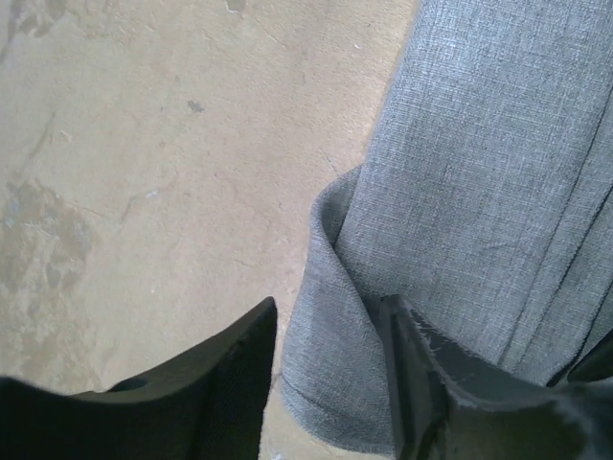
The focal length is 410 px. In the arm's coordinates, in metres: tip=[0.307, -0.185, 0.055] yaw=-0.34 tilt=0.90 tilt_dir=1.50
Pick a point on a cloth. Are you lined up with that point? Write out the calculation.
Cloth: at (522, 189)
Spot straight below the gripper: (345, 299)
Error right in the picture ≈ 0.064 m
Error up in the picture ≈ 0.043 m
Picture right, in the arm's axes = (cos(yaw), sin(yaw)) = (cos(-0.34), sin(-0.34)) = (0.943, -0.333)
Picture up, in the arm's axes = (-sin(yaw), cos(yaw)) = (0.333, 0.943)
Move = error right * picture right + error up * picture up = 0.064 * (0.943, -0.333) + 0.043 * (0.333, 0.943) = (0.075, 0.019) m
Goal = tip + move = (0.307, -0.185) + (0.075, 0.019) = (0.382, -0.166) m
Length of the move = sqrt(0.075^2 + 0.019^2) = 0.077 m
Lined up (within 0.02 m)? 0.077 >= 0.02, so no
